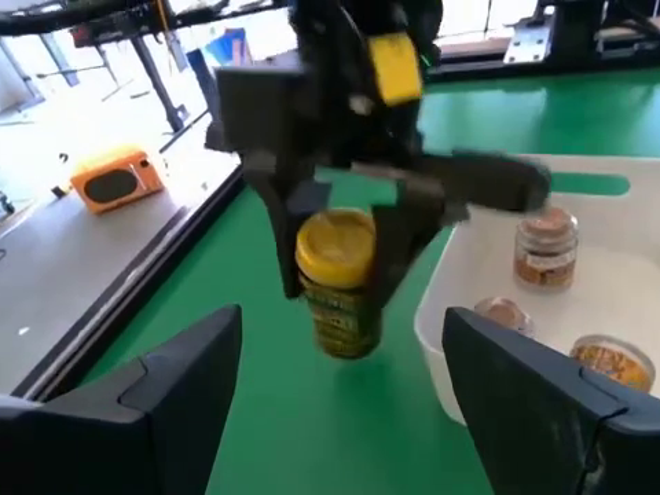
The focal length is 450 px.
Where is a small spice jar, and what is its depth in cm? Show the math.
Position in the image: (547, 233)
Opposite edges: (540, 289), (551, 207)
Size in pixels = sqrt((551 - 540)**2 + (289 - 207)**2) = 83 px
Real size ~ 6.1 cm
Distance = focal length * real size / size in pixels = 450 * 6.1 / 83 = 33.1 cm
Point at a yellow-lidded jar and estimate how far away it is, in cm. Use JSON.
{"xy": [336, 234], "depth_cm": 24.4}
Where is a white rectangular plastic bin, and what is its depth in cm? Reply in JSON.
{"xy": [635, 297], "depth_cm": 31.1}
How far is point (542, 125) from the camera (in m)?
0.510
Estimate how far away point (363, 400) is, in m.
0.311
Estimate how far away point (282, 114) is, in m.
0.168
